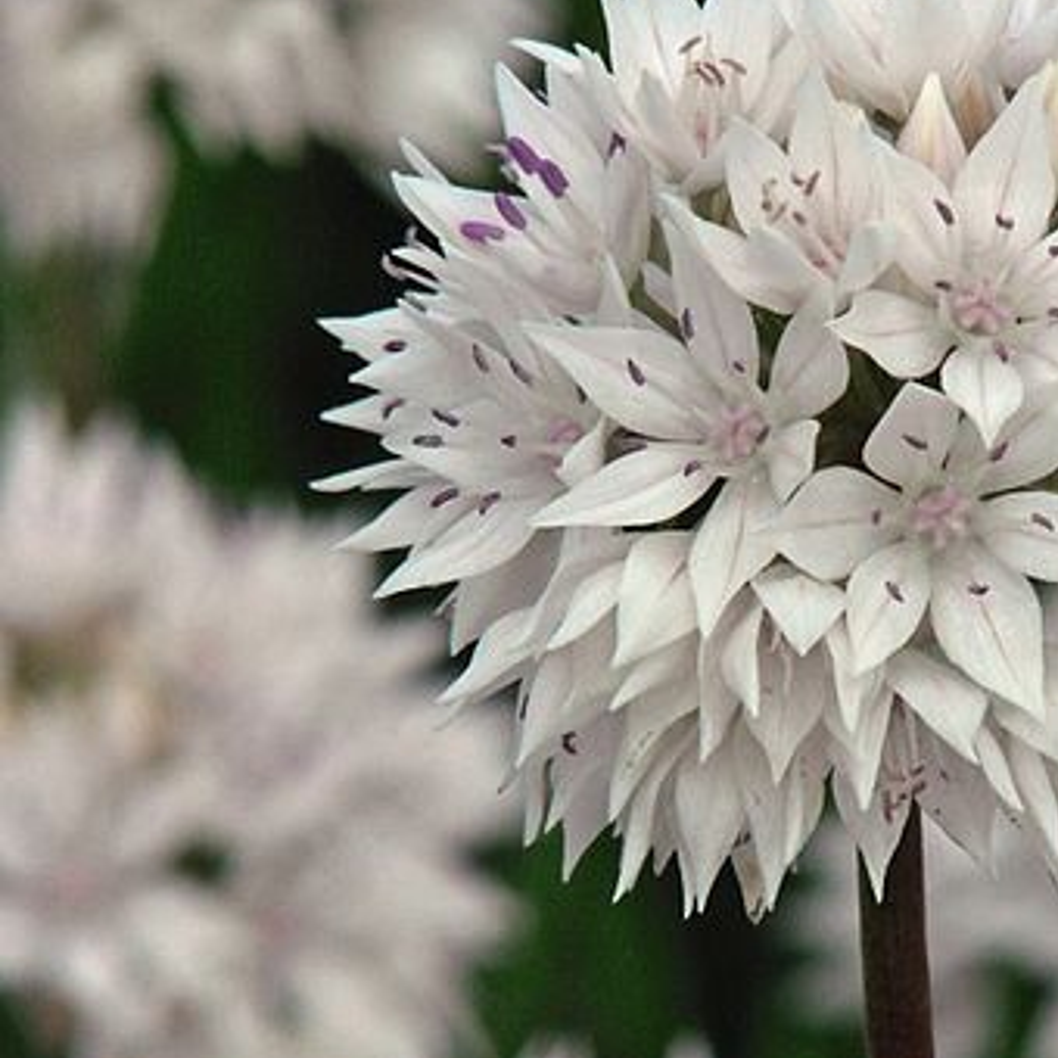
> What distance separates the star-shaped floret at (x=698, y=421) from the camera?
10.2 in.
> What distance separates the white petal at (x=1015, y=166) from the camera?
10.3 in.
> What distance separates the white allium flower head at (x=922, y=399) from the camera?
10.1 in.
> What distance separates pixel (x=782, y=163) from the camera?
10.2 in.
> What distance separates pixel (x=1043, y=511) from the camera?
10.3 in.
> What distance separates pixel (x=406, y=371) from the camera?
10.6 in.
